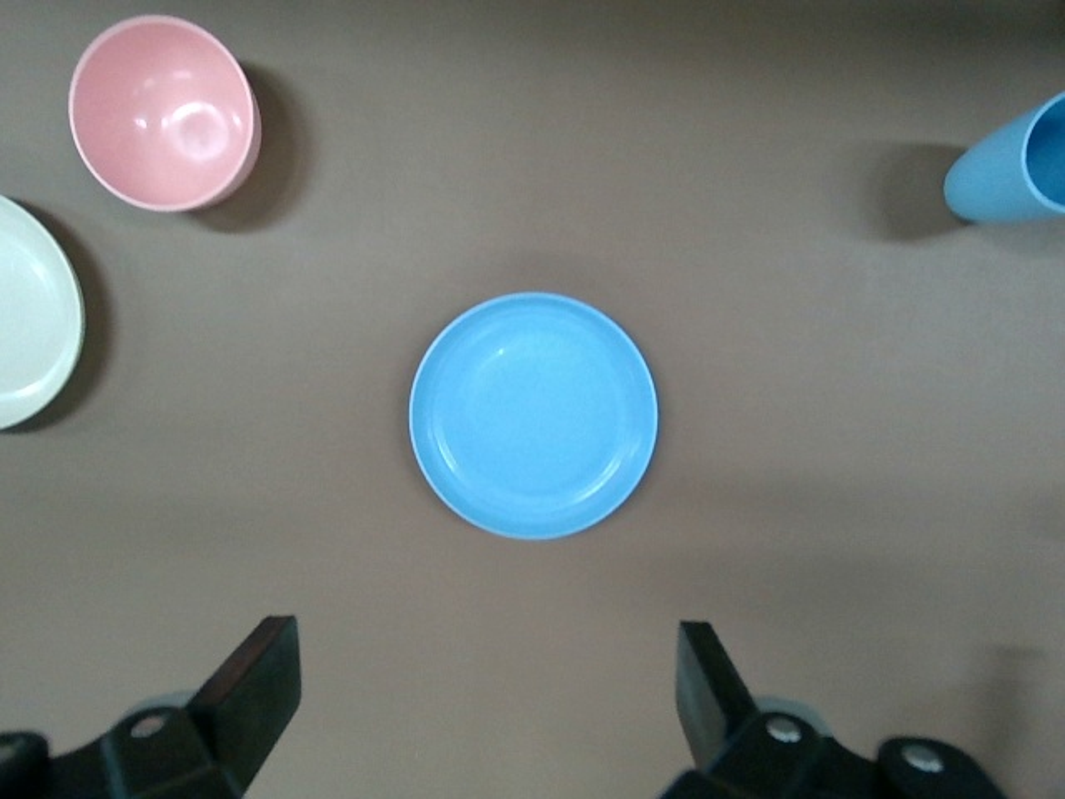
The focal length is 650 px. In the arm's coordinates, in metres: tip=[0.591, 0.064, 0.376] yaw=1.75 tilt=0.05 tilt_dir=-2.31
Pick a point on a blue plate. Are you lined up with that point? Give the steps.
Blue plate: pixel (534, 406)
Where the gripper would land: (532, 438)
Error right in the picture: about 0.003 m
Error up in the picture: about 0.026 m
Picture right, in the arm's axes = (cos(yaw), sin(yaw)) = (cos(1.75), sin(1.75)) = (-0.178, 0.984)
Picture up, in the arm's axes = (-sin(yaw), cos(yaw)) = (-0.984, -0.178)
Move = error right * picture right + error up * picture up = 0.003 * (-0.178, 0.984) + 0.026 * (-0.984, -0.178) = (-0.026, -0.002) m
Goal = tip + move = (0.591, 0.064) + (-0.026, -0.002) = (0.565, 0.062) m
Distance to move = sqrt((-0.026)^2 + (-0.002)^2) = 0.026 m
Lined up (within 0.02 m)? 0.026 >= 0.02, so no
